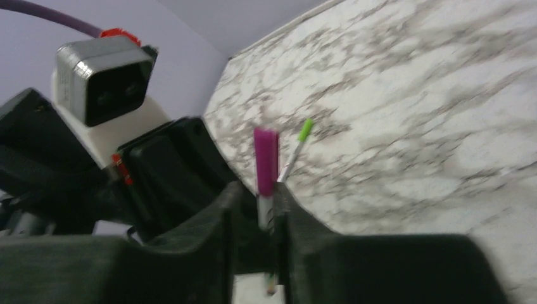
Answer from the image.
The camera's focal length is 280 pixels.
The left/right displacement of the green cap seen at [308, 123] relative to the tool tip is 74 millimetres to the right.
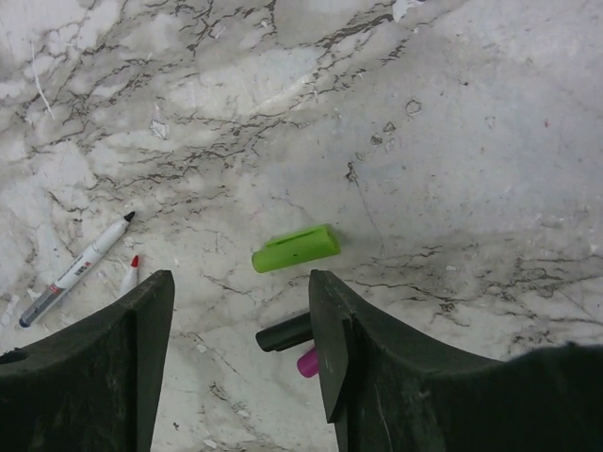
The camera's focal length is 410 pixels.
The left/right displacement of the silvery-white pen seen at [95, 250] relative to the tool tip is 88 millimetres to the left.
